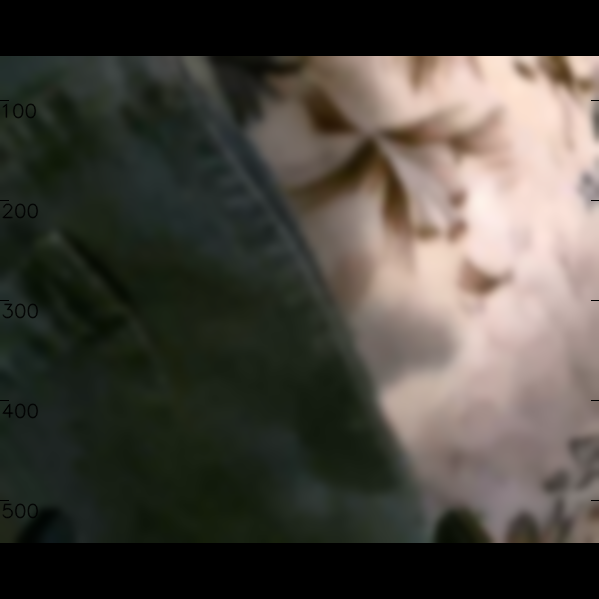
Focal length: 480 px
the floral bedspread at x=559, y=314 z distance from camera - 22 cm.
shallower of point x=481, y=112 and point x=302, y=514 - Point x=302, y=514.
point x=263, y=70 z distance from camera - 14 cm.
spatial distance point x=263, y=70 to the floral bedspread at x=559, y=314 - 18 cm.
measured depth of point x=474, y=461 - 22 cm.
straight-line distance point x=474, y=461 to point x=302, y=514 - 12 cm.
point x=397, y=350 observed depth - 18 cm.
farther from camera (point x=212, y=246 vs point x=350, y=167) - Point x=350, y=167.
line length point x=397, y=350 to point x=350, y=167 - 7 cm.
